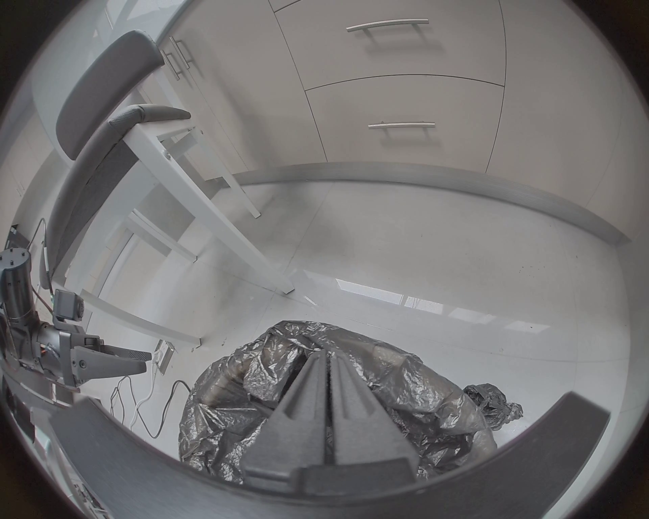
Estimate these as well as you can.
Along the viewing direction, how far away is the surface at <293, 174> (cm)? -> Roughly 69cm from the viewpoint.
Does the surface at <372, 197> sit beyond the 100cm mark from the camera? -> nope
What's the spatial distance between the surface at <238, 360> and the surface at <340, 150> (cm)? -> About 54cm.
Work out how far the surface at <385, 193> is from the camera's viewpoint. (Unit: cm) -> It's about 53cm away.
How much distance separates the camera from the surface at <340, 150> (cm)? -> The surface at <340, 150> sits about 46cm away.
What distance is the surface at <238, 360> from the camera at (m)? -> Roughly 0.11m from the viewpoint.
